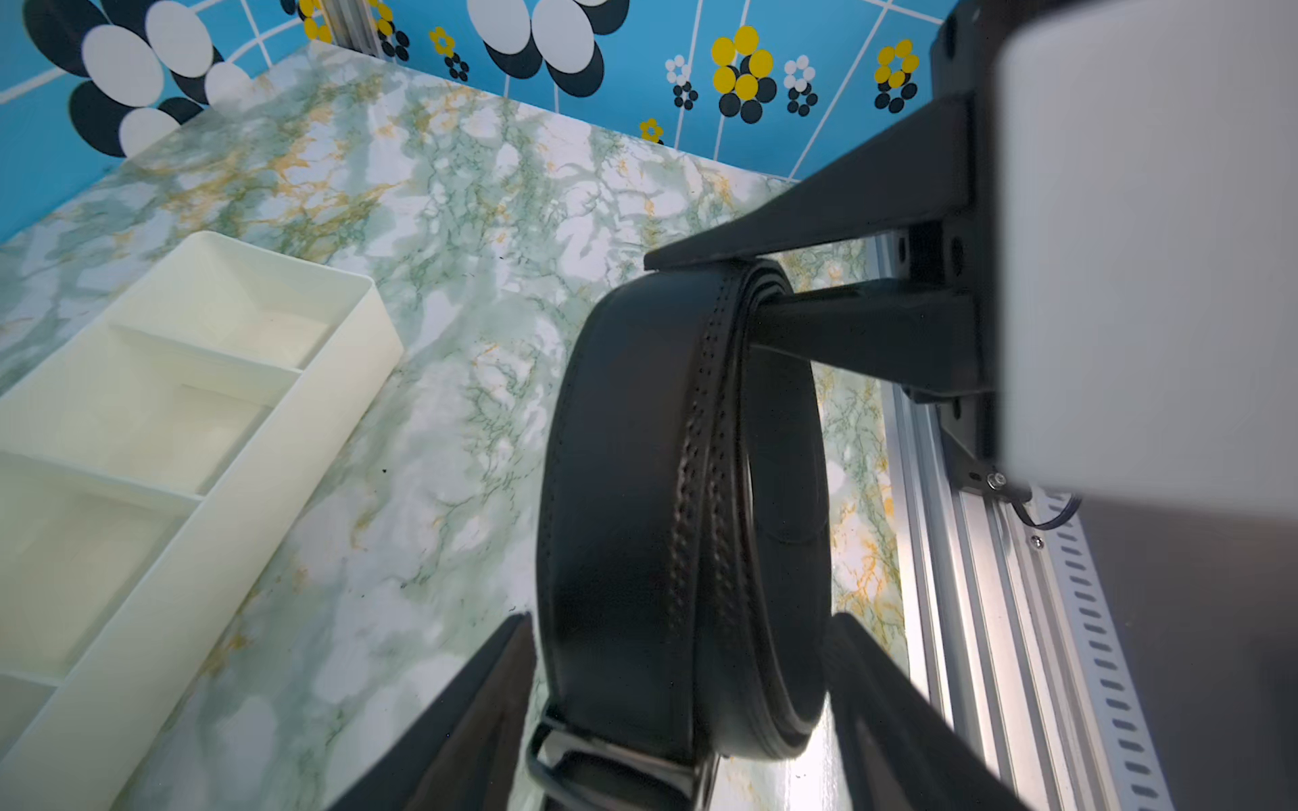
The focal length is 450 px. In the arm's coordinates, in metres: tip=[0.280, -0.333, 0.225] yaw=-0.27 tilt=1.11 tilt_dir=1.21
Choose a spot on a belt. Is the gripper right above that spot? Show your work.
Belt: at (682, 538)
Spot straight below the gripper: (668, 639)
Gap right in the picture: about 0.001 m
Gap up in the picture: about 0.016 m
Picture right, in the arm's axes = (cos(yaw), sin(yaw)) = (cos(-0.27), sin(-0.27)) = (0.964, -0.267)
Picture up, in the arm's axes = (-sin(yaw), cos(yaw)) = (0.267, 0.964)
Move = gap right * picture right + gap up * picture up = 0.001 * (0.964, -0.267) + 0.016 * (0.267, 0.964) = (0.005, 0.015) m
Goal = tip + move = (0.280, -0.333) + (0.005, 0.015) = (0.285, -0.318) m
Distance to move = sqrt(0.005^2 + 0.015^2) = 0.016 m
Lined up (within 0.02 m)? 0.016 < 0.02, so yes
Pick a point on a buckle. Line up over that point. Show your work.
Buckle: at (669, 770)
Spot straight below the gripper: (668, 639)
Gap right in the picture: about 0.005 m
Gap up in the picture: about -0.021 m
Picture right, in the arm's axes = (cos(yaw), sin(yaw)) = (cos(-0.27), sin(-0.27)) = (0.964, -0.267)
Picture up, in the arm's axes = (-sin(yaw), cos(yaw)) = (0.267, 0.964)
Move = gap right * picture right + gap up * picture up = 0.005 * (0.964, -0.267) + (-0.021) * (0.267, 0.964) = (-0.001, -0.022) m
Goal = tip + move = (0.280, -0.333) + (-0.001, -0.022) = (0.279, -0.355) m
Distance to move = sqrt((-0.001)^2 + (-0.022)^2) = 0.022 m
Lined up before the move (within 0.02 m)? 0.022 >= 0.02, so no
